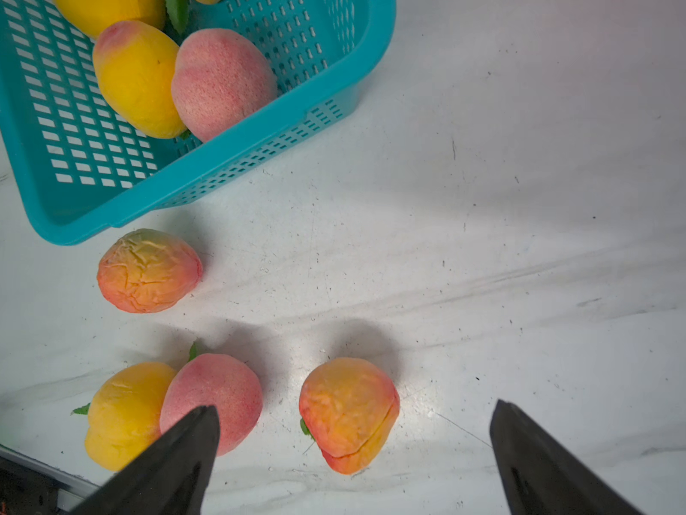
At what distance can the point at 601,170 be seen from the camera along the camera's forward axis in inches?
8.05

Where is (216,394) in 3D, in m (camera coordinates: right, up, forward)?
(-0.097, -0.099, 0.227)

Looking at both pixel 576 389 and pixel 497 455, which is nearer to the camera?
pixel 497 455

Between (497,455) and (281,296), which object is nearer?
(497,455)

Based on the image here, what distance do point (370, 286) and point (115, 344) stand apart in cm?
28.5

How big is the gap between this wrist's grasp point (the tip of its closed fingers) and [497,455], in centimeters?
4.8

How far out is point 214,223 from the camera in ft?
0.94

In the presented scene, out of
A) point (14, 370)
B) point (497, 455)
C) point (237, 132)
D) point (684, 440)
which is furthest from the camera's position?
point (14, 370)

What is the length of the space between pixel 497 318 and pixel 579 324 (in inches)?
2.25

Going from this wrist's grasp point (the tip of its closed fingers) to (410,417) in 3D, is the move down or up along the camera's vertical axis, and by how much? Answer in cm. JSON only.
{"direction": "down", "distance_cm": 7.6}

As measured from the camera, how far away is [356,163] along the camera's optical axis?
9.84 inches

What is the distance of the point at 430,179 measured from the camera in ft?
0.77

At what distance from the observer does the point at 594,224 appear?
0.21 meters

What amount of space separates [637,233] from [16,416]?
651 mm

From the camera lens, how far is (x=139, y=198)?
0.18 m

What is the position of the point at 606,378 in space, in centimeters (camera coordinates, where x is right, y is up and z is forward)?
(19.6, -8.4, 20.5)

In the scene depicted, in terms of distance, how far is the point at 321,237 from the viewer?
0.851ft

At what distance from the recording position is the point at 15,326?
1.171 feet

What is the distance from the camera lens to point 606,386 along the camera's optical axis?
206 millimetres

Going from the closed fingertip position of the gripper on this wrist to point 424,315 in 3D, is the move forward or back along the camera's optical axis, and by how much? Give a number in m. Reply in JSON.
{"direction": "forward", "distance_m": 0.143}

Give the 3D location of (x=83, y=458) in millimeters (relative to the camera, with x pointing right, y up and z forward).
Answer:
(-289, -210, 333)

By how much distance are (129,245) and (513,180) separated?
0.31 metres

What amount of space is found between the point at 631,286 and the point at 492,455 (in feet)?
0.52

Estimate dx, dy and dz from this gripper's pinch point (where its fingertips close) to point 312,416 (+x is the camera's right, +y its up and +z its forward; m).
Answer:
(-0.025, -0.052, 0.106)

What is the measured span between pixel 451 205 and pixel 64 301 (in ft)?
1.39

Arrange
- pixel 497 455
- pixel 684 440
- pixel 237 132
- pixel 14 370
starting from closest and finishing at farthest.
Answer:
pixel 497 455 < pixel 237 132 < pixel 684 440 < pixel 14 370
